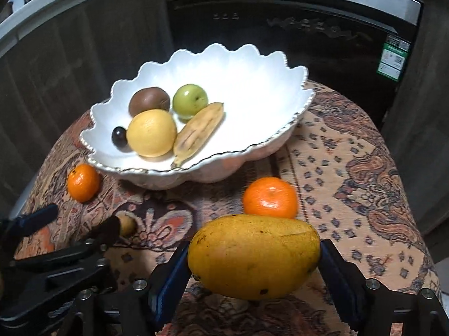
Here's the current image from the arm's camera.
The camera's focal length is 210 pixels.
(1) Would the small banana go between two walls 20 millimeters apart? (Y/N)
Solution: N
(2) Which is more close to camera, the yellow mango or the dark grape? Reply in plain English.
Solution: The yellow mango, I think.
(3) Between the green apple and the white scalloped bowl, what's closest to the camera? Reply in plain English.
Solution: The green apple is nearer the lens.
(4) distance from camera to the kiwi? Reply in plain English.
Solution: Its depth is about 231 millimeters.
